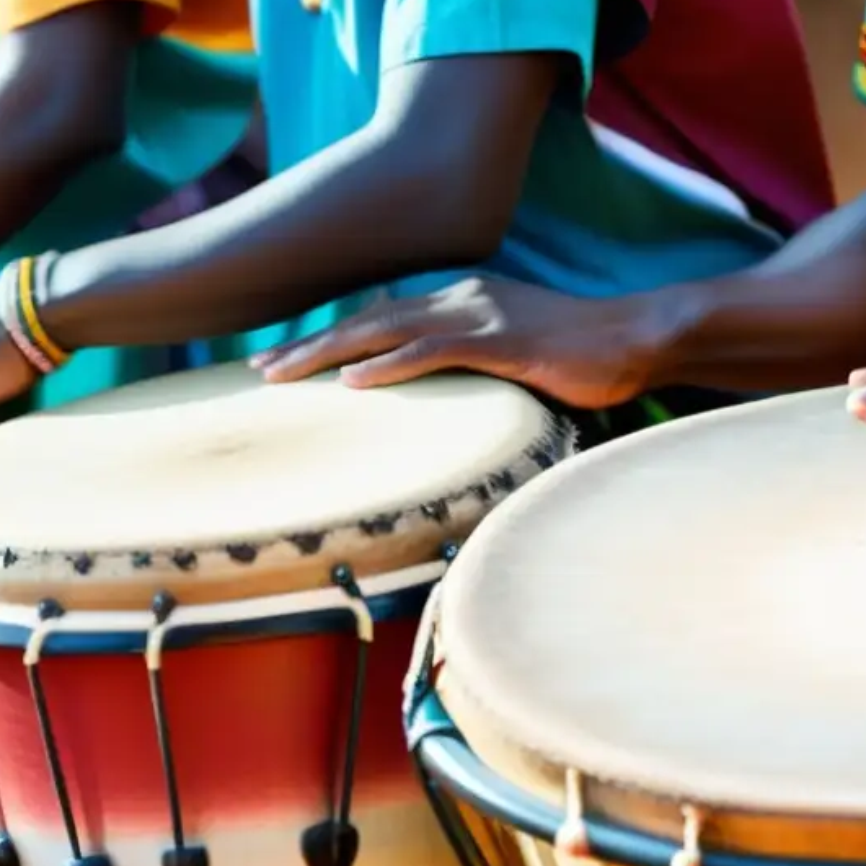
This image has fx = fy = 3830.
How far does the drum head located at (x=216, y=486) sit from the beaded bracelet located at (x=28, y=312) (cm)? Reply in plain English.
Taking depth into account, the beaded bracelet located at (x=28, y=312) and the drum head located at (x=216, y=486) are 23cm apart.
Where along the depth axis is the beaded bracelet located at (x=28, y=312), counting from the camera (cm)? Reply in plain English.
Along the camera's viewing axis, the beaded bracelet located at (x=28, y=312) is 193cm out.
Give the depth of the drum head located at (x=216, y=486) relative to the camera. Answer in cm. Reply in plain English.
Seen from the camera, the drum head located at (x=216, y=486) lies at a depth of 174cm.
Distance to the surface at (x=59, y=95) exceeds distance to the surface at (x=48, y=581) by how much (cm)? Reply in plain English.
The difference in camera distance, the surface at (x=59, y=95) minus the surface at (x=48, y=581), is 40cm.
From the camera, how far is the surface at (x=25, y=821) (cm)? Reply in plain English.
Measured from the camera, the surface at (x=25, y=821) is 175cm away.
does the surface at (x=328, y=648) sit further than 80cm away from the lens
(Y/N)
Y
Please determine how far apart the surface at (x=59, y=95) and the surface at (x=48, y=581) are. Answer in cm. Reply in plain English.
The straight-line distance between the surface at (x=59, y=95) and the surface at (x=48, y=581) is 47cm.
